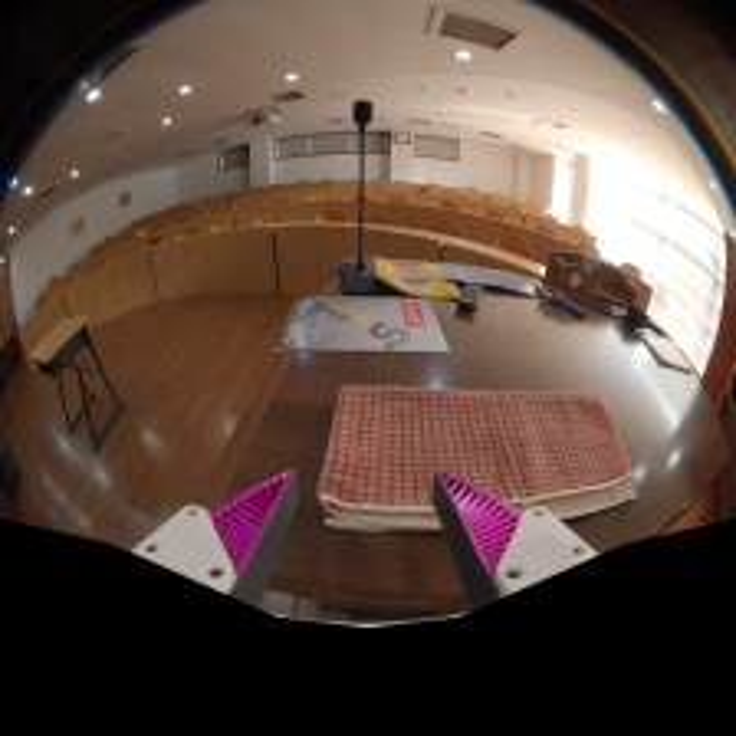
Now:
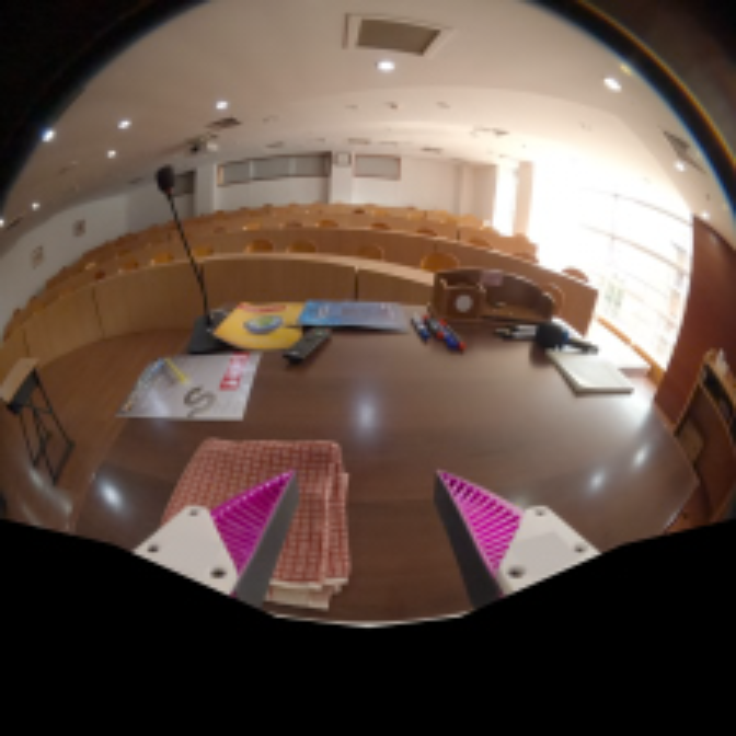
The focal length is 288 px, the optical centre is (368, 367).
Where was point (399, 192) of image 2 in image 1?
[458, 173]
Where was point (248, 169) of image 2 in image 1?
[306, 144]
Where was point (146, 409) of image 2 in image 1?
[319, 342]
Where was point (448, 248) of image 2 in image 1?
[519, 231]
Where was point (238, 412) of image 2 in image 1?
[442, 346]
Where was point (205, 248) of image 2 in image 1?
[271, 216]
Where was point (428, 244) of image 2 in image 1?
[501, 227]
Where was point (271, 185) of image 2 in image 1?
[330, 161]
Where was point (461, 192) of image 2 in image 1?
[519, 178]
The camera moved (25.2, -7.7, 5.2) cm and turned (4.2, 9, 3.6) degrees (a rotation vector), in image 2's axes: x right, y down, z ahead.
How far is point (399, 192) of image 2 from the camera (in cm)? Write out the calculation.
Same point in image 1: (458, 173)
Lens distortion: too large to triangulate
Depth by eye ≈ 622.3 cm
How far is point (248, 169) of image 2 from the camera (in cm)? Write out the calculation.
Same point in image 1: (306, 144)
Lens distortion: too large to triangulate
Depth by eye ≈ 550.0 cm
